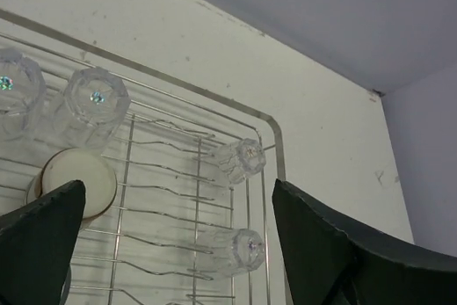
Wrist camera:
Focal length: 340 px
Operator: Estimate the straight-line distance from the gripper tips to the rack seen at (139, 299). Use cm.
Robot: 31.0 cm
